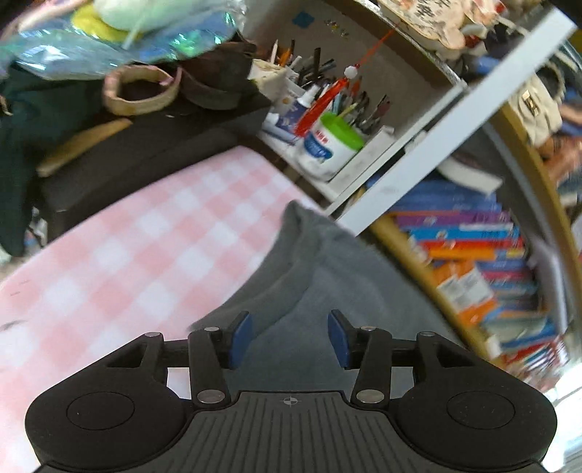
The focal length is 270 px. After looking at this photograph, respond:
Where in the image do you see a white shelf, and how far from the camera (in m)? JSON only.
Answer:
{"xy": [349, 171], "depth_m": 0.450}

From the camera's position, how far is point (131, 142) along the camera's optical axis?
21.4 cm

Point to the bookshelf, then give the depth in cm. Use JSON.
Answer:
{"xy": [469, 255], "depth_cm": 44.8}

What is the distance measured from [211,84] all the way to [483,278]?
539mm

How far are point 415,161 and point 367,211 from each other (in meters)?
0.106

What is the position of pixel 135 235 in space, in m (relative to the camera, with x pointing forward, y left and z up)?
(0.202, 0.130, 0.014)

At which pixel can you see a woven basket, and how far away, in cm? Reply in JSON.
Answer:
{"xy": [140, 91], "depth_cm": 23.6}

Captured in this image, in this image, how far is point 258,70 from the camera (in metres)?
0.399

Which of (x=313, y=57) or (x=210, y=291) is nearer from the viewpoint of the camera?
(x=210, y=291)

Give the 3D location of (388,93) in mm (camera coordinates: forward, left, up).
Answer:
(495, -209, 346)

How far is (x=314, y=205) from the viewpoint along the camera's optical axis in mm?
403

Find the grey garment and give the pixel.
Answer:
[327, 277]

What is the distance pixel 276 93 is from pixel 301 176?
0.547 feet

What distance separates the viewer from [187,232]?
0.239 metres

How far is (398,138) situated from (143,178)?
368 mm

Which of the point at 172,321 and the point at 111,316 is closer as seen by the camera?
the point at 111,316

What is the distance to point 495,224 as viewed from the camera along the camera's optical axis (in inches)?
16.12

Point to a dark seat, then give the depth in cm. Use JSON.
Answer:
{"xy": [138, 156], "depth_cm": 21.3}

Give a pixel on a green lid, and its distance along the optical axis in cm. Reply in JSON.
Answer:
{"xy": [342, 131], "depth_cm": 40.8}

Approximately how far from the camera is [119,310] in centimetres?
16.2

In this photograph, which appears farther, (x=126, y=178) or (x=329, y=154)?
(x=329, y=154)

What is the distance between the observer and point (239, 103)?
0.329m

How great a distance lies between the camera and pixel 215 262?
242 mm
